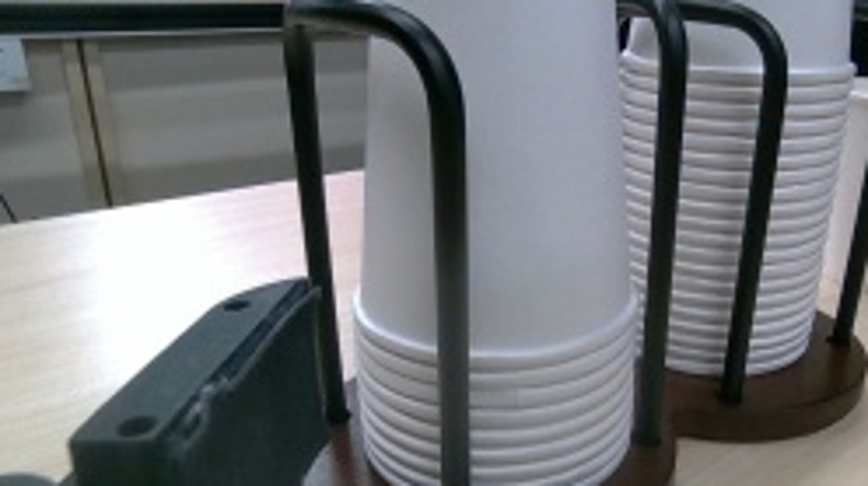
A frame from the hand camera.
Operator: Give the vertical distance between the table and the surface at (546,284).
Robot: 71 millimetres.
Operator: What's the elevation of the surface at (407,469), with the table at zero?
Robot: 20 millimetres.
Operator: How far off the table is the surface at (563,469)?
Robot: 22 millimetres.
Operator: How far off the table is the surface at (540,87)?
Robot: 114 millimetres.
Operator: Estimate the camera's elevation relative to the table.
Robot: 138 millimetres.
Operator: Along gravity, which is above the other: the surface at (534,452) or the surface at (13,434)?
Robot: The surface at (534,452).
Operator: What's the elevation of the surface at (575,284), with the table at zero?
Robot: 70 millimetres.
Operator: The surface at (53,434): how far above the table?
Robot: 0 millimetres.
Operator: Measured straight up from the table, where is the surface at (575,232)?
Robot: 82 millimetres.
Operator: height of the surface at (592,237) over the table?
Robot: 79 millimetres.
